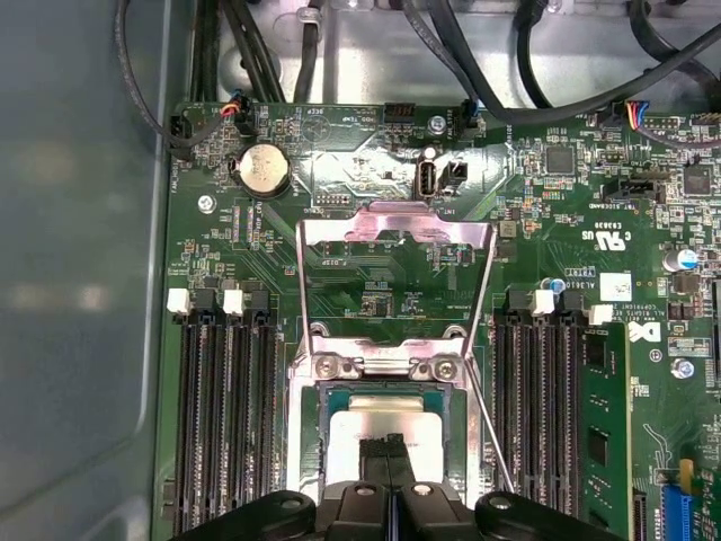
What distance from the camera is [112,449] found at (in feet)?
0.49

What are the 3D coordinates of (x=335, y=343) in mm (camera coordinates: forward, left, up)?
(172, 9, -26)

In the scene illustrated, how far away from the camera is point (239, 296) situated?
163 millimetres

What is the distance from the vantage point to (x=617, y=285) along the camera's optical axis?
0.18 m

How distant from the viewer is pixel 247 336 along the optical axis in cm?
17.5

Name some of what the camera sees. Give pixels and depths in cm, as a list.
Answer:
- cpu [366,431]: 16.9 cm
- cover [394,223]: 13.8 cm
- lever [489,424]: 17.5 cm

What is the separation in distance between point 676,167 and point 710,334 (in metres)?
0.07

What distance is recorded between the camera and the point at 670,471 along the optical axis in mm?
177

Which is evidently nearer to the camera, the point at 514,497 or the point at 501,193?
the point at 514,497

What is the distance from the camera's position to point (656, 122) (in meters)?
0.19

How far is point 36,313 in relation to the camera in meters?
0.11

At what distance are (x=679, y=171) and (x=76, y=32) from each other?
0.23 m

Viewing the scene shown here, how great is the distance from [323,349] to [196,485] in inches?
2.85

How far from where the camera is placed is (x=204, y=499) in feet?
0.56

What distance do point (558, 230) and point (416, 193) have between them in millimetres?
62

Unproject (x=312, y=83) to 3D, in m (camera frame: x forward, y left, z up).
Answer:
(0.204, 0.021, 0.087)

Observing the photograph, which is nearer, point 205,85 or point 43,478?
point 43,478
